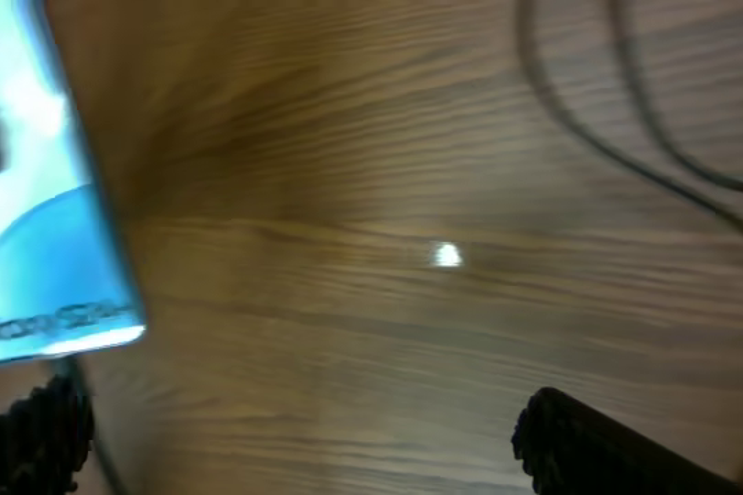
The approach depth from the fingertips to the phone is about 0.061 metres.
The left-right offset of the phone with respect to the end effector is 0.105 metres left.
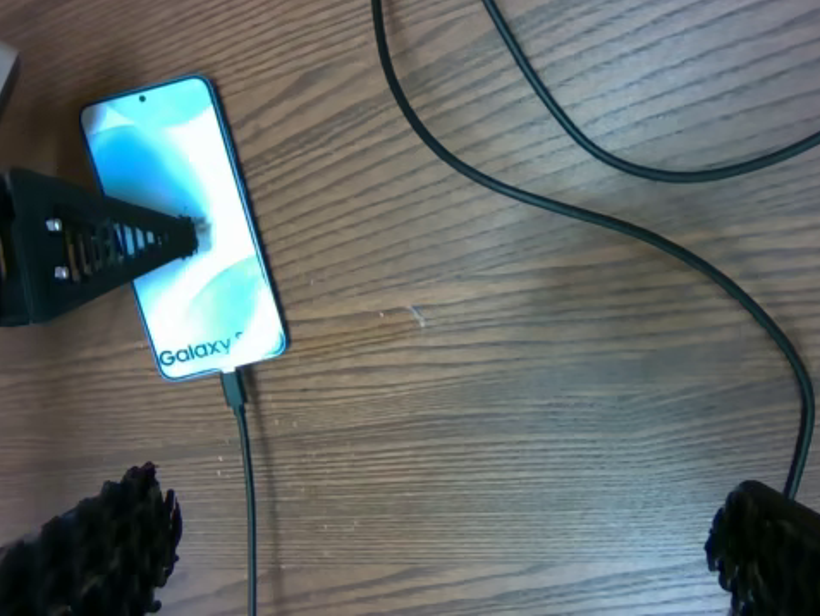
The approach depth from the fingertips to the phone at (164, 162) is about 0.243 metres.
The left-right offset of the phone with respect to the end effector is 0.167 metres left.
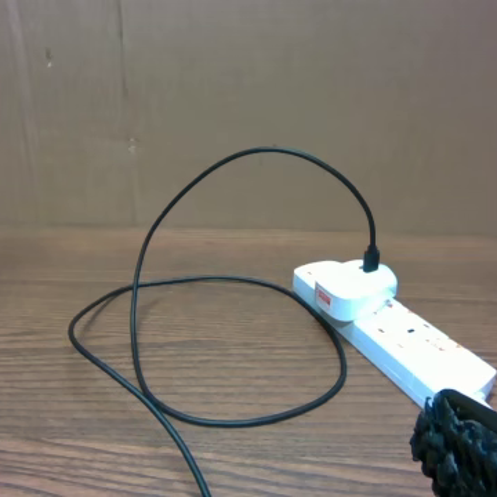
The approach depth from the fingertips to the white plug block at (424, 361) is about 0.201 metres.
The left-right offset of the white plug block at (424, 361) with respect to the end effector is 0.159 metres right.
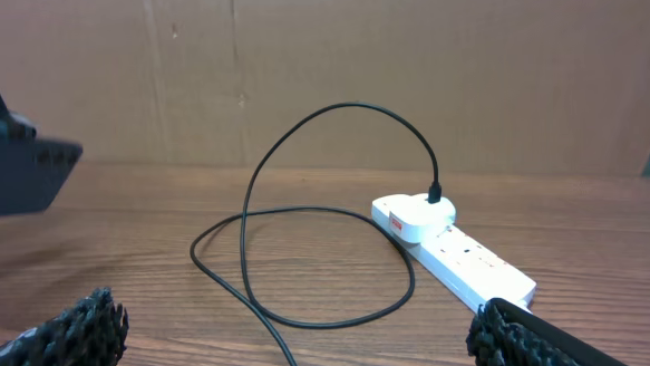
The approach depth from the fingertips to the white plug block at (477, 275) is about 0.201 metres.
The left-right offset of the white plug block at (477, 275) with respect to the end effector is 0.159 metres right.
